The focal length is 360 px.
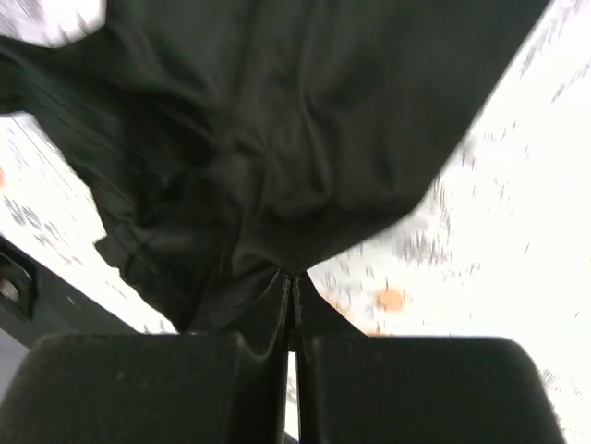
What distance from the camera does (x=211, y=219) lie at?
248 mm

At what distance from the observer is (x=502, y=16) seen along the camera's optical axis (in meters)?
0.156

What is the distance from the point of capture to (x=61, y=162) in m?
0.287

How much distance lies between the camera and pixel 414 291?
212 millimetres

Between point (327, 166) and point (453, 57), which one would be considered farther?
point (327, 166)

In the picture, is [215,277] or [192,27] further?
[215,277]

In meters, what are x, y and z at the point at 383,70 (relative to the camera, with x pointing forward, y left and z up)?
(0.180, -0.044, 0.077)

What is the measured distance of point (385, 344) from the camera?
0.034 metres

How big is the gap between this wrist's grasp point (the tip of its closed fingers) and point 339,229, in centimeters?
7.0

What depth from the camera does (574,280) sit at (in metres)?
0.179

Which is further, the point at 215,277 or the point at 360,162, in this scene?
the point at 215,277

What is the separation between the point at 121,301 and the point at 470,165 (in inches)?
11.36

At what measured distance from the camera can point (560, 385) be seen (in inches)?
7.75

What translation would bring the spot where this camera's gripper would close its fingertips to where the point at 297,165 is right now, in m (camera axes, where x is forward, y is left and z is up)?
(0.062, -0.003, 0.055)

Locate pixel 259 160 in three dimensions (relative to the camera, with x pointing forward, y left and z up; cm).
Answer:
(22.1, 2.2, 4.0)

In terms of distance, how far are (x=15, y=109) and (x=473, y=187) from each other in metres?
0.233

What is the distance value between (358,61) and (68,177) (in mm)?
244

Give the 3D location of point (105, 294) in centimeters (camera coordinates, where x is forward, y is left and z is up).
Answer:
(31.8, 16.8, -6.0)

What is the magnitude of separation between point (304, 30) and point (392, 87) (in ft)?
0.179

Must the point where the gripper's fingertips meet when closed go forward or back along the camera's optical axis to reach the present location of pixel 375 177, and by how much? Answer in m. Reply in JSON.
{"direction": "forward", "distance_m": 0.046}

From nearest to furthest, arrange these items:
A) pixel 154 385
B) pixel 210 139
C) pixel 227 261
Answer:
pixel 154 385 < pixel 210 139 < pixel 227 261

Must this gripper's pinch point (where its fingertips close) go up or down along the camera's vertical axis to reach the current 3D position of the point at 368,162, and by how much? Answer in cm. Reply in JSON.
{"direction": "up", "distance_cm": 5.3}

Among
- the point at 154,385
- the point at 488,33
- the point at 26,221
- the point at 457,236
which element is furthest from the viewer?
the point at 26,221

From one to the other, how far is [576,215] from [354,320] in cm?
13.2

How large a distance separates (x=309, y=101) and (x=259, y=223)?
0.267 feet

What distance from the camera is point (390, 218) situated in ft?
0.664

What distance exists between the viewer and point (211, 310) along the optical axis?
26.6 cm
